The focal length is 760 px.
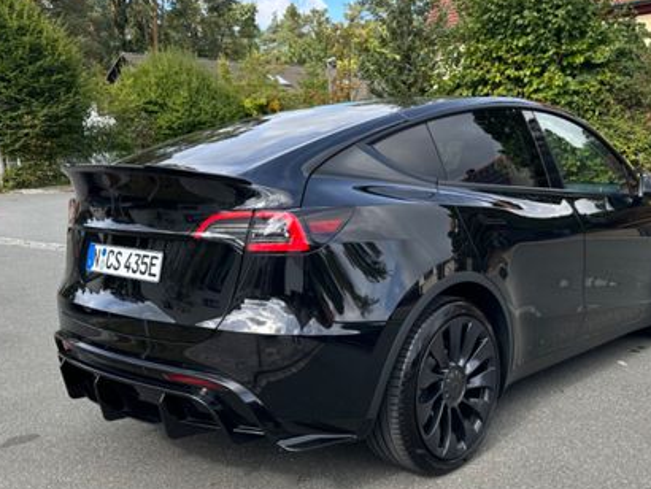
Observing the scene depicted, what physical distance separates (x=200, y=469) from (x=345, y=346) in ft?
3.52

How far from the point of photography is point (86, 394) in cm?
341

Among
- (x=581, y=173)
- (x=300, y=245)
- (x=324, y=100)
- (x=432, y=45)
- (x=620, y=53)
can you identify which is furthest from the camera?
(x=324, y=100)

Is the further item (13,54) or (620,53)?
(13,54)

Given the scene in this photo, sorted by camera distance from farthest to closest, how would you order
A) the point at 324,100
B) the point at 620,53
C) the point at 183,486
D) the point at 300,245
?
the point at 324,100
the point at 620,53
the point at 183,486
the point at 300,245

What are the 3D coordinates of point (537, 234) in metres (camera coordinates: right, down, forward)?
(1.03, -0.05, 3.64)

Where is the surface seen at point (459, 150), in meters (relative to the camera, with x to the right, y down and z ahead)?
(0.63, -0.44, 3.53)

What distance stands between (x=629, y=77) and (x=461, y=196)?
35.9 ft

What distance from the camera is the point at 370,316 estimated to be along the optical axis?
288 cm

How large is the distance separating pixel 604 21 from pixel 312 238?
1218 centimetres

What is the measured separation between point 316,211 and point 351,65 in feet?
105

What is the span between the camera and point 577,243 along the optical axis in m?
3.90

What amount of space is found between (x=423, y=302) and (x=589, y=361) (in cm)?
218

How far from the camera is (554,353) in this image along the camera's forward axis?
153 inches

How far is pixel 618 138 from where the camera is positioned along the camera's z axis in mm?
12589

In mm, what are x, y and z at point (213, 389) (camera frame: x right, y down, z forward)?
(-405, 531, 2804)

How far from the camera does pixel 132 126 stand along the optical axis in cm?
2681

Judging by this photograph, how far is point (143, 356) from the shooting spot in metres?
3.02

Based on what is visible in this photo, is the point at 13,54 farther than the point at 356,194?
Yes

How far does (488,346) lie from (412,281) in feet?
2.07

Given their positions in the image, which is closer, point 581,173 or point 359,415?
point 359,415

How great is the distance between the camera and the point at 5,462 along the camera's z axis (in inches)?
144

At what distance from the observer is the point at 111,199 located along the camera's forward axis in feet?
10.7
